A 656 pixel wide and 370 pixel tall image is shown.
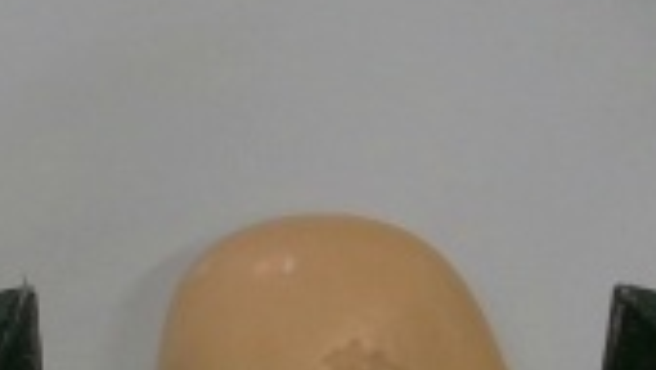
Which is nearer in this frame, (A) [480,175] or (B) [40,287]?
(B) [40,287]

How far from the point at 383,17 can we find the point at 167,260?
0.082 metres

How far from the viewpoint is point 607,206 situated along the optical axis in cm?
17.9

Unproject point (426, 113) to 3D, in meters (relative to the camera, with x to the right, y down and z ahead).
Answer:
(0.021, -0.015, 0.188)

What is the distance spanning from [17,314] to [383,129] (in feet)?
0.358

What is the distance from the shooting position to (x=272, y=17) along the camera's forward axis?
0.653 ft

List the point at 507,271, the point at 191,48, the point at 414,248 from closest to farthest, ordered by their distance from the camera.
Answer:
the point at 414,248
the point at 507,271
the point at 191,48

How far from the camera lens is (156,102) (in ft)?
0.588

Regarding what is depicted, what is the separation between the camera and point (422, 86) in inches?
7.57

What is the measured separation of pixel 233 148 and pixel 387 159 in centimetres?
3.2

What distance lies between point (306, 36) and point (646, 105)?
7.7 cm

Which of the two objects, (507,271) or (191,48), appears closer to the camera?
(507,271)

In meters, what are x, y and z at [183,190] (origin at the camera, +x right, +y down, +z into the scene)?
(-0.029, 0.001, 0.167)

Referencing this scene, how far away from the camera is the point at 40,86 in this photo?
6.99 inches

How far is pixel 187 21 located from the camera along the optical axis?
0.195 m

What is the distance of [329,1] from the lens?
20.4cm

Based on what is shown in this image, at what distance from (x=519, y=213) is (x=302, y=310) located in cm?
6.4

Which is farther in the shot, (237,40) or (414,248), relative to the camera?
(237,40)

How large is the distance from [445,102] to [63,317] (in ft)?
0.311

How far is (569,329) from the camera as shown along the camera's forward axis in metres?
0.161

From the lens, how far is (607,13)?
0.705ft

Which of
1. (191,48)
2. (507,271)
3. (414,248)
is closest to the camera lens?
(414,248)

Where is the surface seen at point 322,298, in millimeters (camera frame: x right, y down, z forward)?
(-1, 18, 130)
